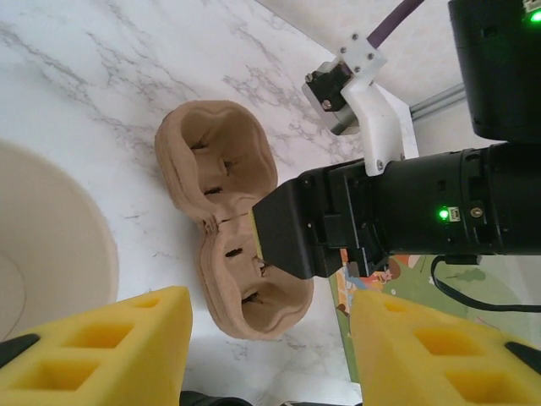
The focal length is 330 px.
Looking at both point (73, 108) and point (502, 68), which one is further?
point (73, 108)

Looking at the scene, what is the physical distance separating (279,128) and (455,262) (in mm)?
325

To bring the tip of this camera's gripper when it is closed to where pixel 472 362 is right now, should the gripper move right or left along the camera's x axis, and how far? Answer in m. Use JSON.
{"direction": "right", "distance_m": 0.035}

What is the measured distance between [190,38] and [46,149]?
0.22 meters

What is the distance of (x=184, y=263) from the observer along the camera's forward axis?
1.042ft

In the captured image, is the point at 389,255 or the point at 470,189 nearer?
the point at 470,189

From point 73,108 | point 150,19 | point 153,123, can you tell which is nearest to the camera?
point 73,108

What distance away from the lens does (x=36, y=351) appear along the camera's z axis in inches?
2.36

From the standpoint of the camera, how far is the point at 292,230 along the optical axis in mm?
196

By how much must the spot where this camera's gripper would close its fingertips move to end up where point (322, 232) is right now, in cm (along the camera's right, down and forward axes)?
(3.0, -1.2, 9.8)

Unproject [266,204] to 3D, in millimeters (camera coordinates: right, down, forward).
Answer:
(-2, 2, 208)

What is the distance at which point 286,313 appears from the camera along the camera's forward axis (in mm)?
294

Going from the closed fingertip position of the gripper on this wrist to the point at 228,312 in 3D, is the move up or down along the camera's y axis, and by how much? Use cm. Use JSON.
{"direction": "down", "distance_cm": 5.7}

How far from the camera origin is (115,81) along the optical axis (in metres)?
0.32

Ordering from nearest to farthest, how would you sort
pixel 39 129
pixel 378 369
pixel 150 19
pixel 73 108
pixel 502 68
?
pixel 378 369
pixel 502 68
pixel 39 129
pixel 73 108
pixel 150 19

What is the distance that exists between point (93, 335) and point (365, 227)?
142 millimetres

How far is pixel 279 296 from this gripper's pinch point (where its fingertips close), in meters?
0.24

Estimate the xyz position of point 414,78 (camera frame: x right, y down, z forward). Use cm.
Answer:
(33.1, -28.1, 75.0)

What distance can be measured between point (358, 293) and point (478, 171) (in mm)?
105

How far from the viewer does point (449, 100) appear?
80.3 centimetres

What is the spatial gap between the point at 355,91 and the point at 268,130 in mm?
268

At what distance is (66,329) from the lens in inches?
2.65

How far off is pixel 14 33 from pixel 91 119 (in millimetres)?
85

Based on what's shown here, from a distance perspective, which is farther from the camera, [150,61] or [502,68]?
[150,61]

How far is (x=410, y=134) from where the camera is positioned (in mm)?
782

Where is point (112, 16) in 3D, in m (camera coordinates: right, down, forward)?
(-0.160, -0.187, 0.332)

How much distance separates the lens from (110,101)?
1.013 ft
